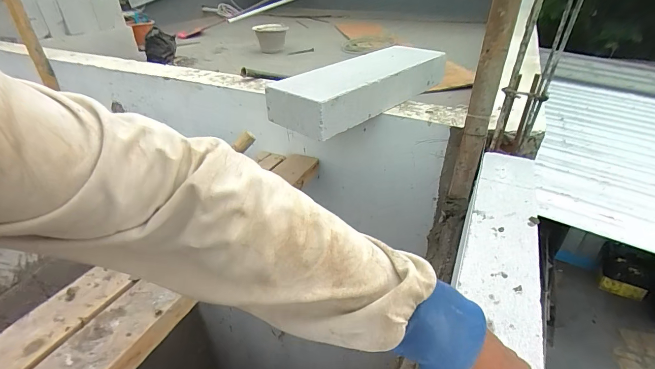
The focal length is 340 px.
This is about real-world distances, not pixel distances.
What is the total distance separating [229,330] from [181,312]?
5.113ft

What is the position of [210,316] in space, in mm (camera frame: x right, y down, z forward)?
(-679, 767, 1985)

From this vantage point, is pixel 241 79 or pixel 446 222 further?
pixel 241 79

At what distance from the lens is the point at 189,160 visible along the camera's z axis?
0.24m

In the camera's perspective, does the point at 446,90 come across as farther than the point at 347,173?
Yes

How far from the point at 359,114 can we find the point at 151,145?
0.66 metres

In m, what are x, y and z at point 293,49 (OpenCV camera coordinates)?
(-0.229, -0.915, 2.315)

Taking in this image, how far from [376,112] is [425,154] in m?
0.18

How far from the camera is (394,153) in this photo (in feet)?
3.19

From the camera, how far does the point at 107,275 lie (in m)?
0.69

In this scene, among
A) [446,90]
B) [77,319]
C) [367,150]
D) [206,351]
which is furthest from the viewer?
[206,351]

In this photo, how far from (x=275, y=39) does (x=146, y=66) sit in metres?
1.04

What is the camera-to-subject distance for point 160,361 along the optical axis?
6.087 feet

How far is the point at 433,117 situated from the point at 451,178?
0.17 meters

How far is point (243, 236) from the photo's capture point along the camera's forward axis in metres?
0.24

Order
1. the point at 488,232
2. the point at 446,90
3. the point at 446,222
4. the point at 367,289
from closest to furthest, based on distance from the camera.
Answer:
1. the point at 367,289
2. the point at 488,232
3. the point at 446,222
4. the point at 446,90

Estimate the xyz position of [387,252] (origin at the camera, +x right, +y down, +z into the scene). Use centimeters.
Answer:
(4.8, 5.5, 27.4)

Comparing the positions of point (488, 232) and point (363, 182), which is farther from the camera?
point (363, 182)

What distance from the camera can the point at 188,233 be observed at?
9.53 inches

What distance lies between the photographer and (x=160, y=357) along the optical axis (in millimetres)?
1831

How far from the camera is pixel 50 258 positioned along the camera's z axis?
4.097 feet

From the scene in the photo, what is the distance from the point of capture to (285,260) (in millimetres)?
245

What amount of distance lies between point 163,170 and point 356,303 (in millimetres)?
163
